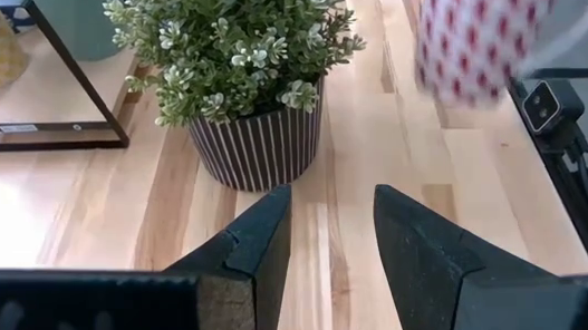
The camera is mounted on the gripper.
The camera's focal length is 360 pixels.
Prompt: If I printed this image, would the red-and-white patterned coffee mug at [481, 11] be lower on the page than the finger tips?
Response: No.

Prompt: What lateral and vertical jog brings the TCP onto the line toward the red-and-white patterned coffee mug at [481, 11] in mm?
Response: 98 millimetres right and 53 millimetres up to line up with the red-and-white patterned coffee mug at [481, 11].

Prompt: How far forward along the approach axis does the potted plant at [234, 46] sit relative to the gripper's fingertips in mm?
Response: Close to 125 millimetres.

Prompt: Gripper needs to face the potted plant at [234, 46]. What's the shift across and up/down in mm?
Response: 53 millimetres left and 33 millimetres up, then it's aligned.

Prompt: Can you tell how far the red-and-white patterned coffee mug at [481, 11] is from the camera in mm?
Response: Looks like 221 millimetres.

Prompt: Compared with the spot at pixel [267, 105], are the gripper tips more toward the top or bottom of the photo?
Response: The gripper tips are closer to the bottom edge than the spot at pixel [267, 105].

